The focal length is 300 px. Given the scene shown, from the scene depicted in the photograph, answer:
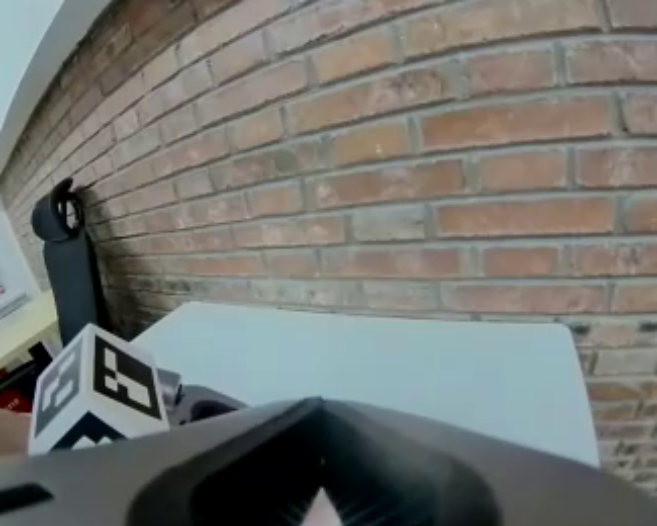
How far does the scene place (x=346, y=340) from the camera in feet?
1.508

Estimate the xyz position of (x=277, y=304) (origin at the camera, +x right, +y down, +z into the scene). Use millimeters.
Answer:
(-98, 81, 586)

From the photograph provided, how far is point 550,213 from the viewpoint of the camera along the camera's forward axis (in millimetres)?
313

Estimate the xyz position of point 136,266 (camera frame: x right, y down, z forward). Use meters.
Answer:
(-0.543, 0.010, 0.788)

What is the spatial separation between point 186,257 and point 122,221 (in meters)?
0.261

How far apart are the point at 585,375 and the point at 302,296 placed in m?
0.487

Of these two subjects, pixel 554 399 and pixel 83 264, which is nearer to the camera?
pixel 554 399

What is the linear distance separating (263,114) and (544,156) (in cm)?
38.1

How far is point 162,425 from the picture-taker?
0.162 metres

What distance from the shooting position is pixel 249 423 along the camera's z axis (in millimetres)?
85

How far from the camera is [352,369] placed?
402 millimetres

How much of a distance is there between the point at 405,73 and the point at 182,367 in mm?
555

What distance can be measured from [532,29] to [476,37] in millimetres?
63

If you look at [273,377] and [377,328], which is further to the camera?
[377,328]

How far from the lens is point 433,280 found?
0.421 metres

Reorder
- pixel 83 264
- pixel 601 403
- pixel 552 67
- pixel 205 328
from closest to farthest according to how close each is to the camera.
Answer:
pixel 552 67
pixel 601 403
pixel 205 328
pixel 83 264

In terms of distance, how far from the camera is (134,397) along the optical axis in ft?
0.528

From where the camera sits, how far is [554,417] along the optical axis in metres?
0.247

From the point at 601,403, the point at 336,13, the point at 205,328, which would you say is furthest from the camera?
the point at 205,328

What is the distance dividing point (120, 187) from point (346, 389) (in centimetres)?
70.8

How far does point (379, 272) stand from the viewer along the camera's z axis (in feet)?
1.498

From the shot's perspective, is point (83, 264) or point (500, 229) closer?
point (500, 229)

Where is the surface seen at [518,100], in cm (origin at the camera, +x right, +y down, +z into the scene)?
(21.0, -18.0, 27.9)
